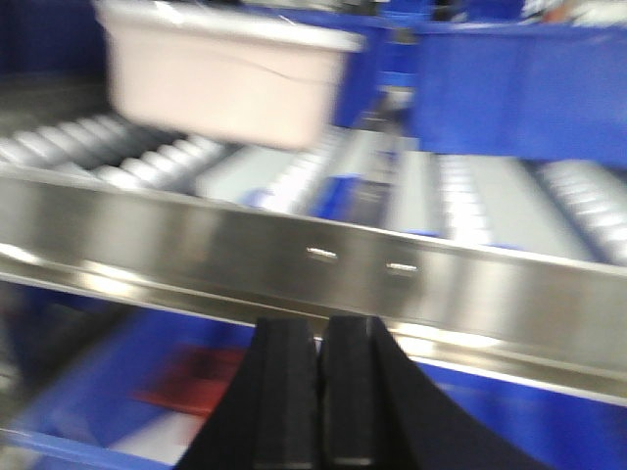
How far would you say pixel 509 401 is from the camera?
0.998 metres

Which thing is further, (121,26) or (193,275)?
(121,26)

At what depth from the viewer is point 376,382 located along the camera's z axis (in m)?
0.089

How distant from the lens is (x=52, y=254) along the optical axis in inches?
15.22

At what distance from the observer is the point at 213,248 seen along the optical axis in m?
0.356

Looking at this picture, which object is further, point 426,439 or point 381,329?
point 381,329

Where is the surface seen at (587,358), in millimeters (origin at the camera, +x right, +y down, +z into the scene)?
(181, 94, 324)

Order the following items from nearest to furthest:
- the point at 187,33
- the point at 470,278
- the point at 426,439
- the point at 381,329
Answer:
the point at 426,439 → the point at 381,329 → the point at 470,278 → the point at 187,33

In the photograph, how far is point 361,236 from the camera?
0.332m

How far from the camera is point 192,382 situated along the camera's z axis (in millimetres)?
878

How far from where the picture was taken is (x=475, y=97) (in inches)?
25.52

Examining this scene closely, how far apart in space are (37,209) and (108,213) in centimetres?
5.7

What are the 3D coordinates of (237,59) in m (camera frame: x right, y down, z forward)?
(-0.087, -0.182, 0.568)

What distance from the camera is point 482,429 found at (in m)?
0.070

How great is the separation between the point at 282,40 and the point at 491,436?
533mm

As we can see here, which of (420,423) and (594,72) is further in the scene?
(594,72)

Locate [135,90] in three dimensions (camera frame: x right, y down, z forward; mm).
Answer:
(-224, -160, 623)

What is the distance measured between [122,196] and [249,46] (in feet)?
0.906

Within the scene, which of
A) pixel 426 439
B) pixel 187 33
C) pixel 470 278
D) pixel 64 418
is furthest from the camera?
pixel 64 418

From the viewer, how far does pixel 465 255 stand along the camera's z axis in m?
0.314

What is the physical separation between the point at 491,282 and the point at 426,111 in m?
0.408

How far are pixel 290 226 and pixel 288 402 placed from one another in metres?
0.259

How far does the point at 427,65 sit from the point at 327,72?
0.151m
